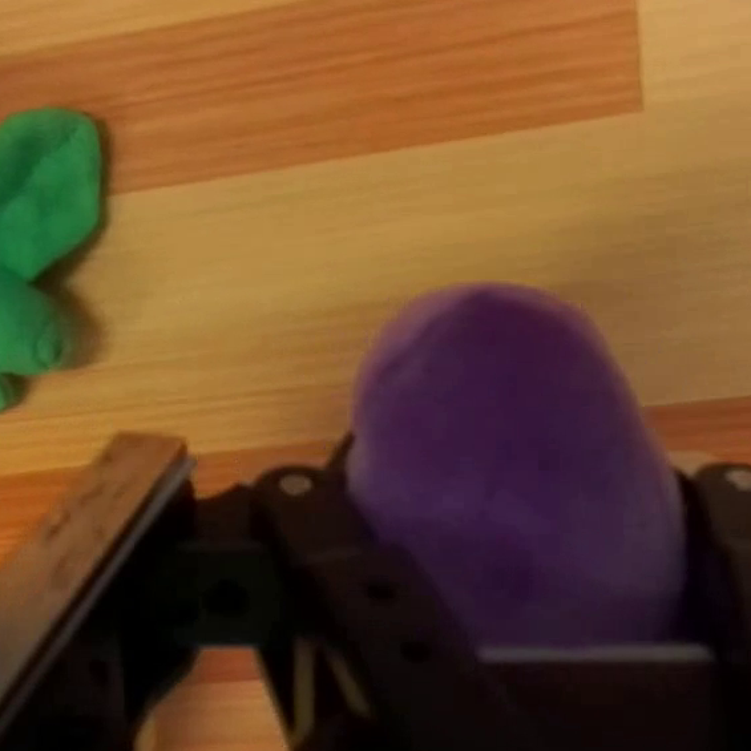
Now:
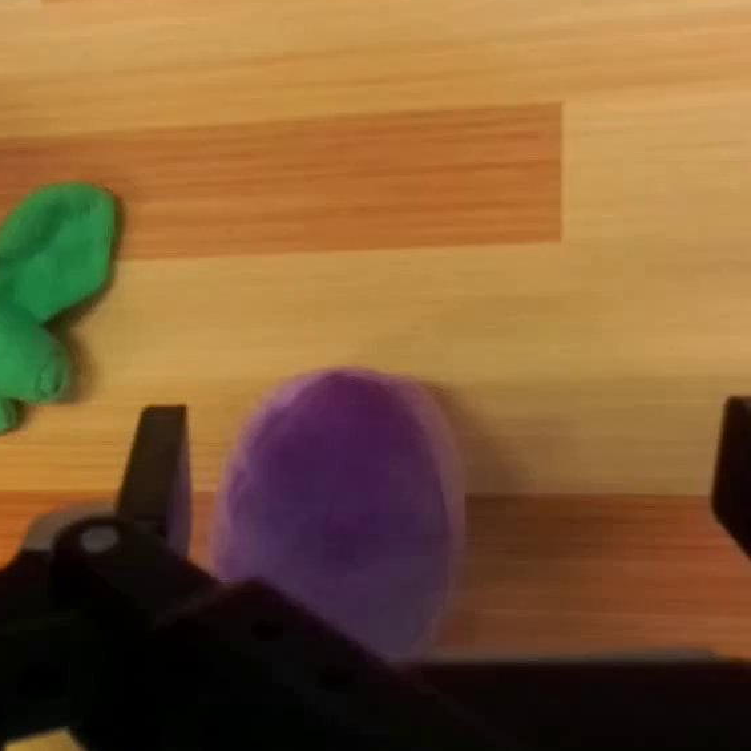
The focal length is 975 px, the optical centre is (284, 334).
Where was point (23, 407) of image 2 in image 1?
[21, 380]
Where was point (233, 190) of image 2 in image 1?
[238, 96]
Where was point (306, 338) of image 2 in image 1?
[343, 263]
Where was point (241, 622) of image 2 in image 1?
on the gripper
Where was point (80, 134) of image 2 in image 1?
[44, 48]
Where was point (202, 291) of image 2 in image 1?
[214, 222]
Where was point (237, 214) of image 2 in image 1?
[246, 125]
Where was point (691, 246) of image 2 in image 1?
out of view
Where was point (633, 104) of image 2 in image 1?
out of view
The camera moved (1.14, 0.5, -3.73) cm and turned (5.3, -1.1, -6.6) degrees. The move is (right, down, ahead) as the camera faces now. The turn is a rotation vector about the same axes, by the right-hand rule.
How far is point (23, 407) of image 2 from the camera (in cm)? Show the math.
In image 1: (21, 380)
Lens distortion: small
Without the rotation = (21, 380) rotated by (-5.3, 1.1, 6.6) degrees = (30, 441)
Disparity in y = 441 - 407 = 34 px
Pixels from centre = 441 - 334 = 107 px
Depth = (focal length · move down - pixels from centre · move ahead) / disparity = (975 · 0.5 - 107 · (-3.73)) / 34 = (487.5 - (-399.11)) / 34 = 886.61 / 34 = 26.1 cm
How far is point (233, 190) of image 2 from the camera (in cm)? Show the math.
In image 1: (238, 96)
Lens distortion: small
Without the rotation = (238, 96) rotated by (-5.3, 1.1, 6.6) degrees = (279, 187)
Disparity in x = 279 - 233 = 46 px
Pixels from centre = 279 - 284 = -5 px
Depth = (focal length · move right - pixels from centre · move ahead) / disparity = (975 · 1.14 - (-5) · (-3.73)) / 46 = (1111.5 - 18.65) / 46 = 1092.85 / 46 = 23.8 cm
